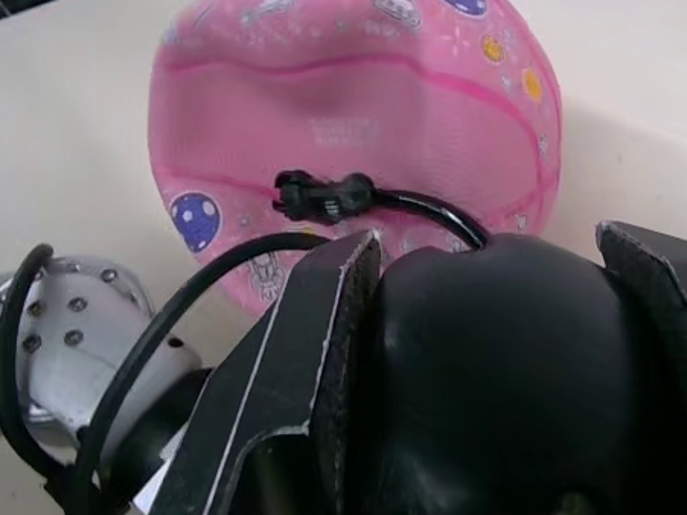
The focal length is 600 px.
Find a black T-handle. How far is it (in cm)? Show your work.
Position in the image: (500, 396)
Opposite edges: (354, 407), (675, 407)
Size in the image = 675 - 354 = 321 px
Physical size ~ 3.6 cm
Distance = focal length * physical size / size in the image = 600 * 3.6 / 321 = 6.7 cm
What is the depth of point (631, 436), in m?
0.063
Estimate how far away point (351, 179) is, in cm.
20.0
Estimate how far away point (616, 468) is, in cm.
6.2
